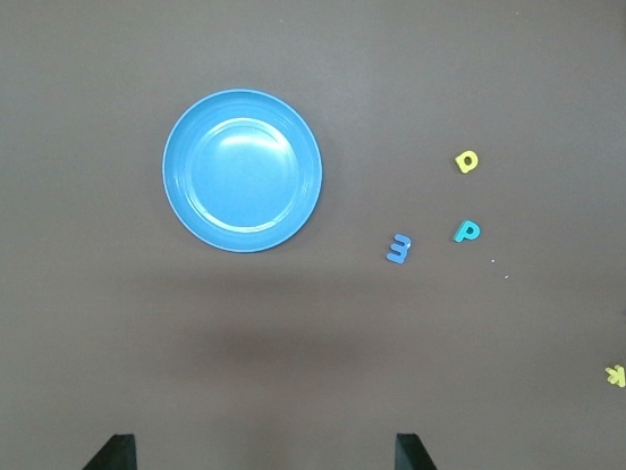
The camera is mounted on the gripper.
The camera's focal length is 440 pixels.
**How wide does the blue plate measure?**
198mm

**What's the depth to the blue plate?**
561mm

